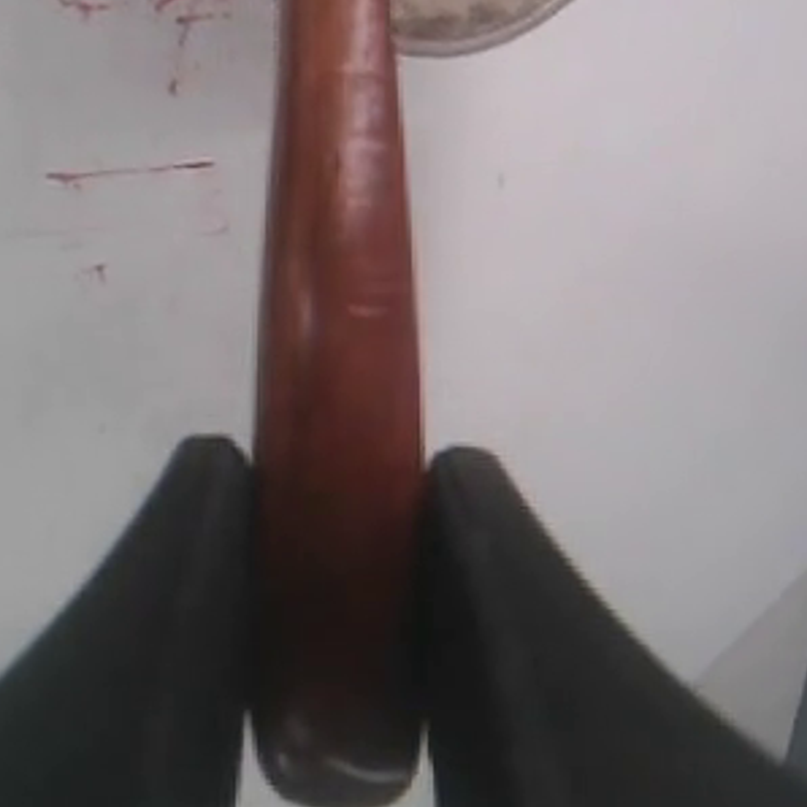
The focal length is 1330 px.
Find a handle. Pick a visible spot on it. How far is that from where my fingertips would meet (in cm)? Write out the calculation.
Where the fingertips would meet: pixel (336, 591), depth ≈ 12.0 cm
Handle: pixel (337, 385), depth ≈ 11.1 cm
Ahead = object depth - fingertip depth = 11.1 - 12.0 = -0.9 cm
Right of the fingertips ≈ 0.0 cm
Down from the fingertips ≈ -1.9 cm
Total distance = sqrt(ahead^2 + right^2 + down^2) = sqrt((-0.9)^2 + 0.0^2 + (-1.9)^2) = 2.1 cm
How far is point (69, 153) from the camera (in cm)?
28.2
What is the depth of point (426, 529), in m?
0.113
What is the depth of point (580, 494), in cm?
50.0
